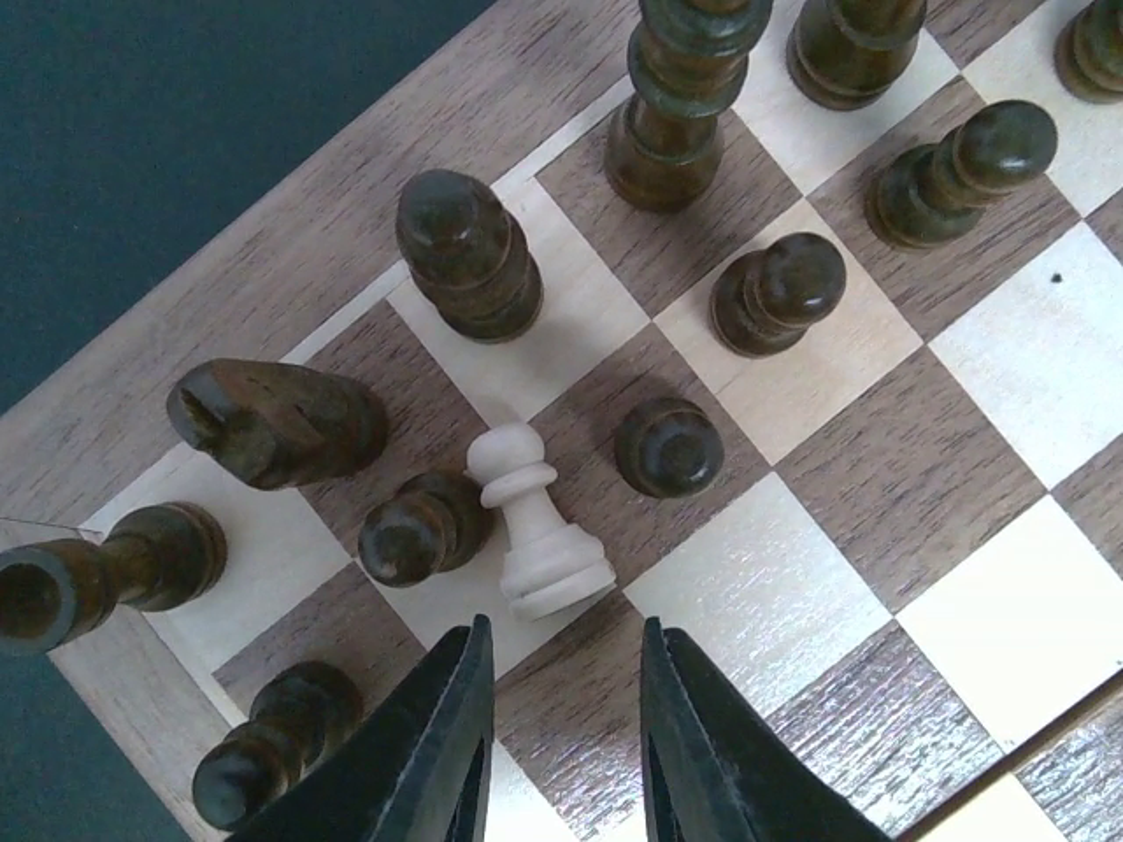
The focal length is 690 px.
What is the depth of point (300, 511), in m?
0.11
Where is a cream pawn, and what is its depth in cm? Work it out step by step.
Pixel: (534, 527)
Opposite edges: (490, 431), (568, 605)
Apparent size = √((568 - 490)² + (605 - 431)²) = 191 px
Real size ≈ 2.8 cm
Distance from the camera = focal length × real size / apparent size = 690 × 2.8 / 191 = 10.1 cm
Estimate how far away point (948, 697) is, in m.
0.11
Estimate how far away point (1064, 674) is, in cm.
10.5
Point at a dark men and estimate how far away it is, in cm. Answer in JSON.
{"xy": [465, 255], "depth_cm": 7.2}
